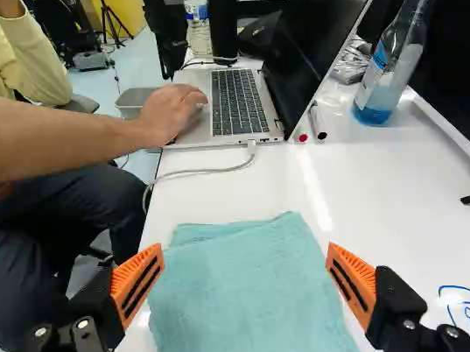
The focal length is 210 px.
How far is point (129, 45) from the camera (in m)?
3.05
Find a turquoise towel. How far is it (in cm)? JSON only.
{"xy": [248, 327], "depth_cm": 19.0}
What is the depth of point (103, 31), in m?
3.08
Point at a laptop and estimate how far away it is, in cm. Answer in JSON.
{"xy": [260, 106], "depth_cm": 43.3}
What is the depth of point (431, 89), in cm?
36.1
